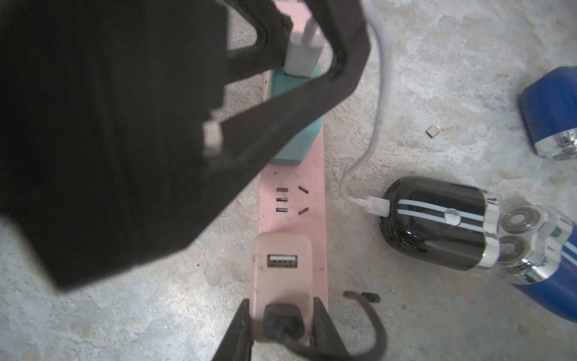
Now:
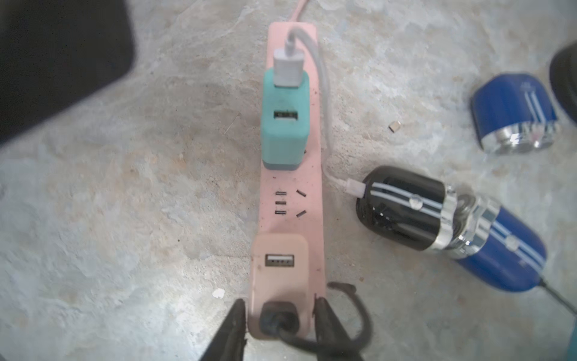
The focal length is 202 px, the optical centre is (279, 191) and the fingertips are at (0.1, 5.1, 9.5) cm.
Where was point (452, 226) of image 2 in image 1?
[500, 242]
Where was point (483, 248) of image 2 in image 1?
[554, 274]
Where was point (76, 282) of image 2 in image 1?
[89, 313]
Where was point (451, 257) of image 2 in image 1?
[510, 281]
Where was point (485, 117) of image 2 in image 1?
[539, 116]
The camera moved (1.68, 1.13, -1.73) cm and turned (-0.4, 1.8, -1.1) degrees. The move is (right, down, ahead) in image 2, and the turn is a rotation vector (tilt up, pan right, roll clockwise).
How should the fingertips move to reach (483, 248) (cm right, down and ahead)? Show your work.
Match in image 1: (554, 274)
Lens distortion: small
Without the rotation = (554, 274) rotated by (0.4, -1.8, 1.1) degrees = (534, 274)
Parallax in x = 534 − 483 = 51 px
Pixels from centre = 534 − 279 = 255 px
Depth = (focal length × move right − pixels from centre × move ahead) ÷ parallax = (202 × 1.68 − 255 × (-1.73)) ÷ 51 = (339.36 − (-441.15)) ÷ 51 = 780.51 ÷ 51 = 15.3 cm
Right of the camera ≈ 15.5 cm
Down from the camera ≈ 4.0 cm
From the fingertips = (right, down, depth) − fingertips = (15.5, 4.0, 15.3) − (0.1, 5.1, 9.5) = (15.4, -1.1, 5.8) cm
If I closed now, would that point be between the fingertips? no
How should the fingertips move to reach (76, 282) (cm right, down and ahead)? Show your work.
Match in image 1: (89, 313)
Lens distortion: small
Without the rotation = (89, 313) rotated by (0.4, -1.8, 1.1) degrees = (75, 311)
Parallax in y = 311 − 282 = 29 px
Pixels from centre = 311 − 191 = 120 px
Depth = (focal length × move down − pixels from centre × move ahead) ÷ parallax = (202 × 1.13 − 120 × (-1.73)) ÷ 29 = (228.26 − (-207.6)) ÷ 29 = 435.86 ÷ 29 = 15.0 cm
Right of the camera ≈ -15.1 cm
Down from the camera ≈ 6.3 cm
From the fingertips = (right, down, depth) − fingertips = (-15.1, 6.3, 15.0) − (0.1, 5.1, 9.5) = (-15.2, 1.2, 5.5) cm
If I closed now, would that point be between the fingertips? no
